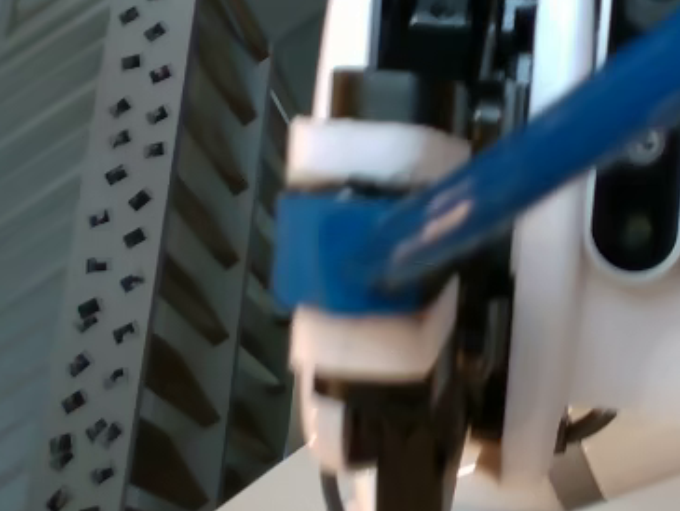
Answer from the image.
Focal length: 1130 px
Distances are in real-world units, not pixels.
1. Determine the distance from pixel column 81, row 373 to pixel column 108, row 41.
120 cm
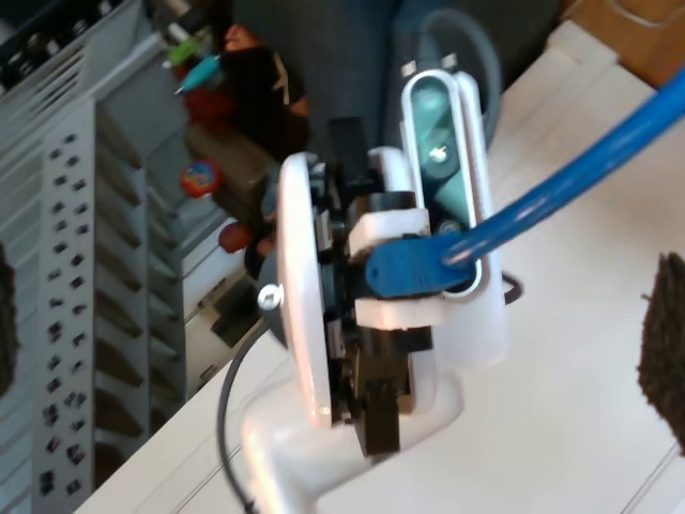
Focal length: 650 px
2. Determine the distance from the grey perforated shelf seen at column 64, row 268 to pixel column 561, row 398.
250 cm
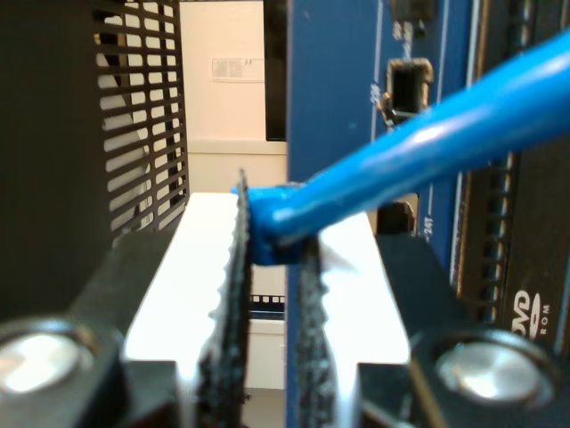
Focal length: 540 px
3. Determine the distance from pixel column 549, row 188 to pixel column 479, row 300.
3 cm
